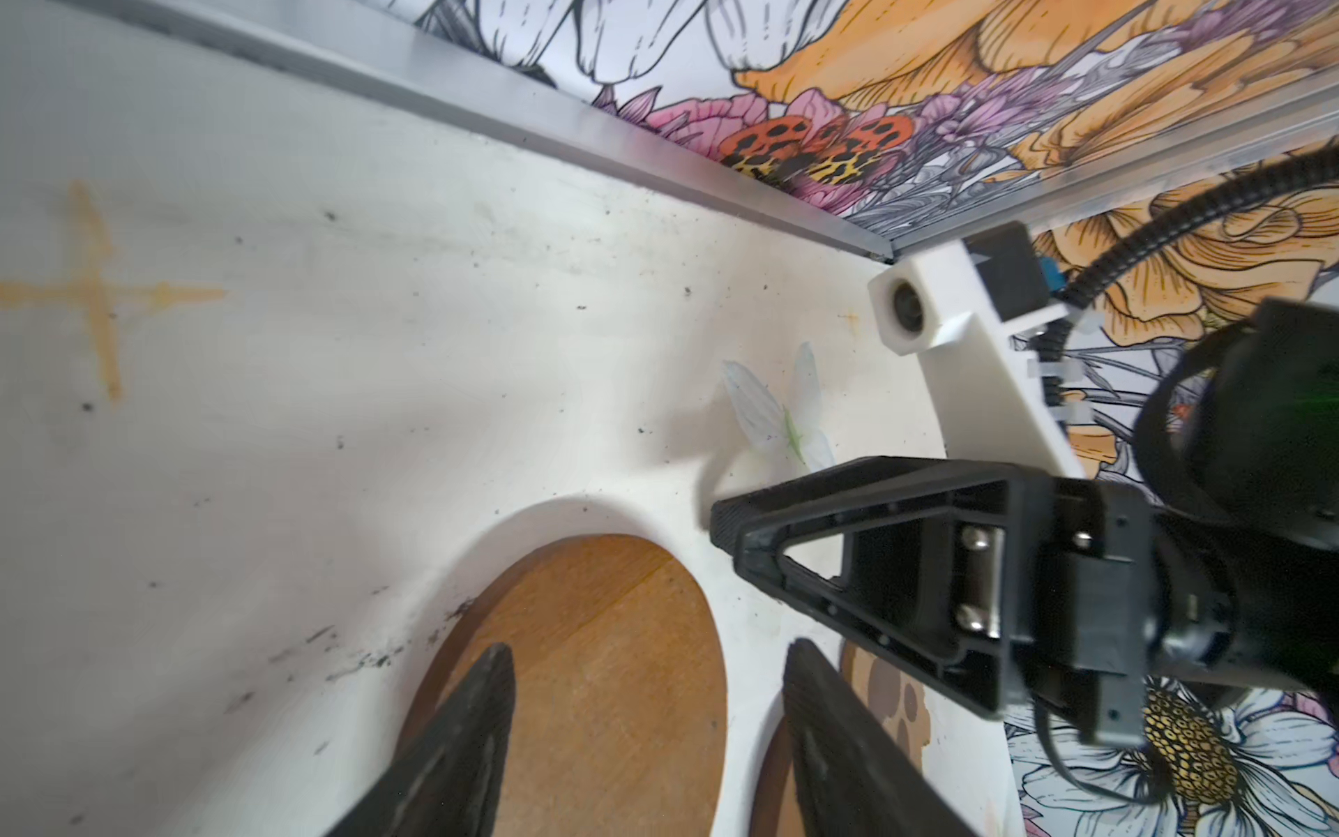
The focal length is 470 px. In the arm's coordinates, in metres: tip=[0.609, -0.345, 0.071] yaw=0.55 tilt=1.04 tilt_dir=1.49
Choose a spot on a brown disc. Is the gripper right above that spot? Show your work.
Brown disc: at (597, 612)
Spot straight below the gripper: (538, 651)
Offset right in the image ≈ 0.020 m
Offset up in the image ≈ 0.008 m
Image right, in the arm's axes = (cos(yaw), sin(yaw)) = (cos(0.55), sin(0.55)) = (0.853, 0.523)
Image up, in the arm's axes = (-sin(yaw), cos(yaw)) = (-0.523, 0.853)
Move = offset right × image right + offset up × image up = 0.020 × (0.853, 0.523) + 0.008 × (-0.523, 0.853) = (0.013, 0.017) m
Target = tip + move = (0.609, -0.345) + (0.013, 0.017) = (0.622, -0.328) m
Distance to move = √(0.013² + 0.017²) = 0.021 m
Lined up (within 0.02 m)? 0.021 ≥ 0.02, so no
